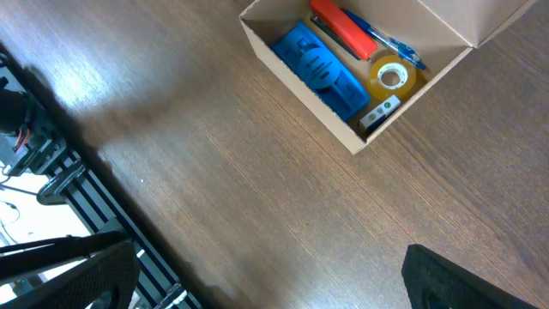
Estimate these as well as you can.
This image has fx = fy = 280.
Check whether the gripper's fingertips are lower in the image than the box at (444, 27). yes
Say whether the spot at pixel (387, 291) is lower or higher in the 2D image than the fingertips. lower
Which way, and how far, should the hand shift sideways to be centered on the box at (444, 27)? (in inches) 6.5 inches to the right
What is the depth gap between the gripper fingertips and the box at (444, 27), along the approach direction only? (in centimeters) 22.2 centimeters
